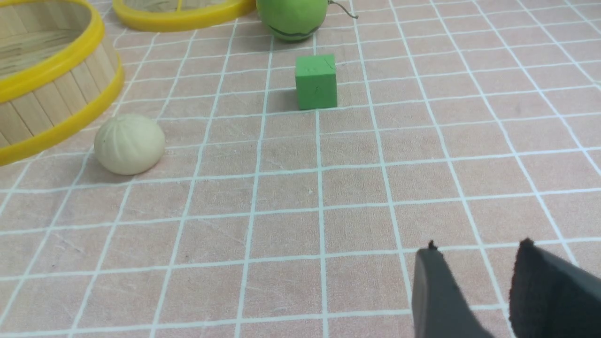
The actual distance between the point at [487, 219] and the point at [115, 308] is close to 0.236m.
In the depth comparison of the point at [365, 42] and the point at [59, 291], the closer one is the point at [59, 291].
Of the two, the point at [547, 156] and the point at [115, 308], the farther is the point at [547, 156].
